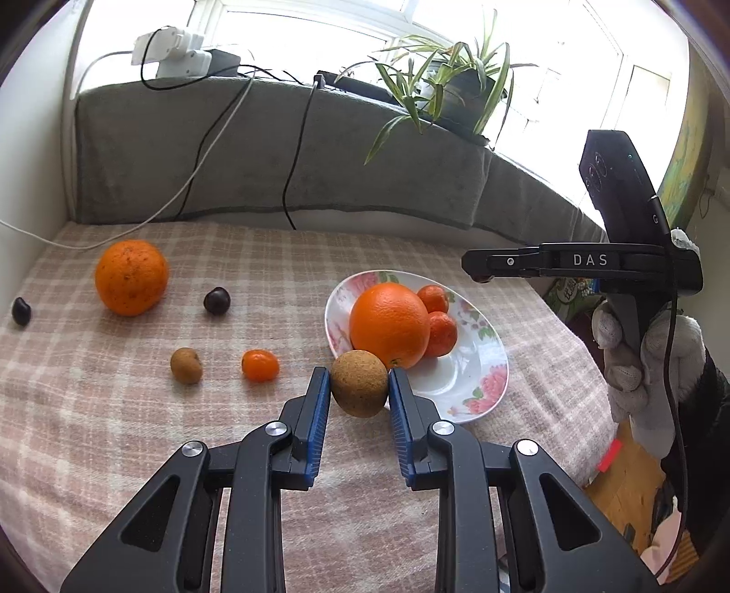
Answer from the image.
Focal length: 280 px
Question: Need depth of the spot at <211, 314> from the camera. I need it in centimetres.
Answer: Around 22.6 centimetres

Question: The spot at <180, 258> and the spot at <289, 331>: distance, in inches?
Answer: Around 6.1 inches

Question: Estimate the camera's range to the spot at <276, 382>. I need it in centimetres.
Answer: Around 20.1 centimetres

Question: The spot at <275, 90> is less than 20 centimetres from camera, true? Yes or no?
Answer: No

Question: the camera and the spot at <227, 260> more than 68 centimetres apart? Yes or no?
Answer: No

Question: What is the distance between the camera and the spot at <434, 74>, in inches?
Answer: Around 9.1 inches

